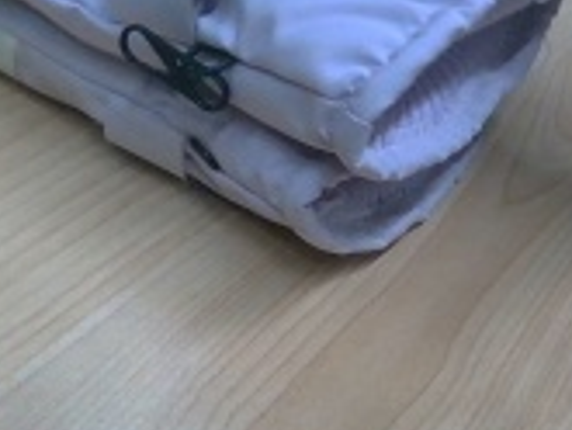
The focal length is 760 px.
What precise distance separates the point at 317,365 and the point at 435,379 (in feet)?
0.084

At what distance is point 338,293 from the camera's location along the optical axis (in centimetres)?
18.0

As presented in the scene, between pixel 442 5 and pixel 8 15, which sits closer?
pixel 442 5

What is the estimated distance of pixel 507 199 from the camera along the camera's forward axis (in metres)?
0.218

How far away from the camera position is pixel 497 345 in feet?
0.567

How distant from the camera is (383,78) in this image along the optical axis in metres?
0.157

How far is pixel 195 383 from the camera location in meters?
0.154

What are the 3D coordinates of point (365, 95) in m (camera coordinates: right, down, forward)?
(0.016, -0.025, 0.156)

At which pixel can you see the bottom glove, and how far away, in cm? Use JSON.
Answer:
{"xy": [50, 78], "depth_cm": 21.9}

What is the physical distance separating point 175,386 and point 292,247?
0.173 ft

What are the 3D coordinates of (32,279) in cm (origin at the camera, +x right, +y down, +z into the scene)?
(-5.8, 1.5, 17.2)

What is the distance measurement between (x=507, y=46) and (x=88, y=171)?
117 mm

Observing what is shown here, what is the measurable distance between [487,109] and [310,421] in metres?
0.096

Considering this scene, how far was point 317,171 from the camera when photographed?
0.173m

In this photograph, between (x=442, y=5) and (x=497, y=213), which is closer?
(x=442, y=5)

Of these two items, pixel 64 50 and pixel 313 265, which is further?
pixel 64 50

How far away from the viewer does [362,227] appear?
18.7cm

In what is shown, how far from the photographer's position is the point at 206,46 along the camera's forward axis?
0.177 meters
